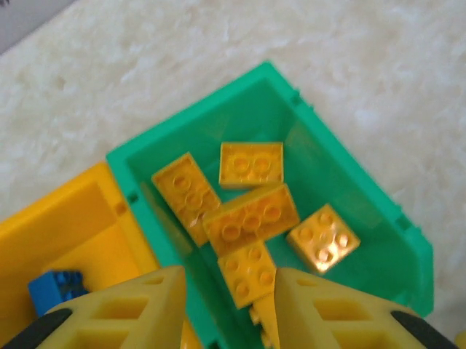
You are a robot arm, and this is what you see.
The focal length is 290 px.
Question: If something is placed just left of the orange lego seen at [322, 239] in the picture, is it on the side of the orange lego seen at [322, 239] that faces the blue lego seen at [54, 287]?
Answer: yes

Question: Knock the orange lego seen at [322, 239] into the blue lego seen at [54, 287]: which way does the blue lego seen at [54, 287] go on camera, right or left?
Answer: left

